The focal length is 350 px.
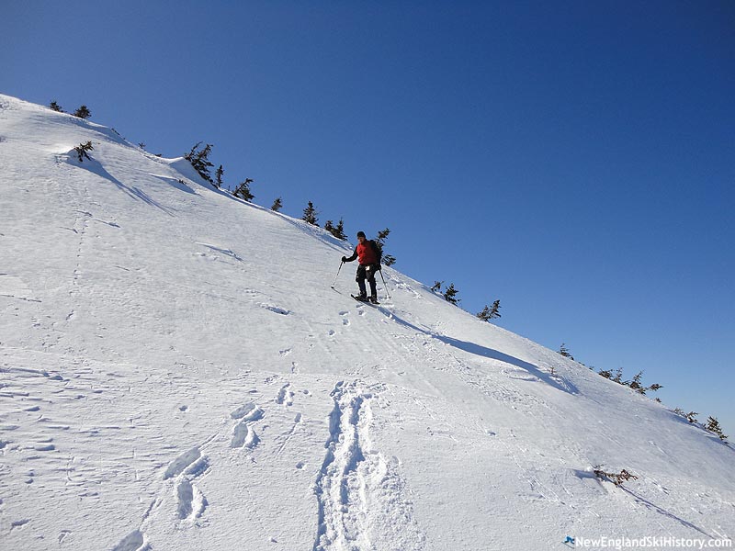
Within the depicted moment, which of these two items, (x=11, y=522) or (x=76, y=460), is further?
(x=76, y=460)

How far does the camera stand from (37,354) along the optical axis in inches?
155

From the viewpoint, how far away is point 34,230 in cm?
673

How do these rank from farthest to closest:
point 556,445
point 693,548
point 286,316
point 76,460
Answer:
point 286,316, point 556,445, point 693,548, point 76,460

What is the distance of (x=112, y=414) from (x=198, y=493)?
4.37 feet

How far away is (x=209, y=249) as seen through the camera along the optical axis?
29.9 feet

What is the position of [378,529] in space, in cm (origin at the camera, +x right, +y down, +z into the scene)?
(10, 221, 300)

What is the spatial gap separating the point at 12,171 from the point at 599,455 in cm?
1394

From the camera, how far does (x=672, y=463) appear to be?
18.1 ft

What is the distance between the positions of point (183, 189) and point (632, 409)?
15.2 metres

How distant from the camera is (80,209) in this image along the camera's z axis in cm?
829

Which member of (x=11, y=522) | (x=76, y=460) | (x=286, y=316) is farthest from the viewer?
(x=286, y=316)

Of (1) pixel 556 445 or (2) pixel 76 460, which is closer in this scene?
(2) pixel 76 460

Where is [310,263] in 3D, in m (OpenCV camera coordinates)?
(-1.82, -0.40, 11.12)

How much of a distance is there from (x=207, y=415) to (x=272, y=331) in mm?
2570

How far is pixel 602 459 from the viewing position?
16.0 feet

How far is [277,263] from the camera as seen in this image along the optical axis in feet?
33.1

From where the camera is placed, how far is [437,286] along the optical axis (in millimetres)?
21609

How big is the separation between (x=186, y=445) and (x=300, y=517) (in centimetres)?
132

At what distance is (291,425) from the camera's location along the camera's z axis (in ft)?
13.2

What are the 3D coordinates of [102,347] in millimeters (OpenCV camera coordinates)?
(-3413, 929, 4445)

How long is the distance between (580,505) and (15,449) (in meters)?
5.46

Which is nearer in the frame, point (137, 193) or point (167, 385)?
point (167, 385)
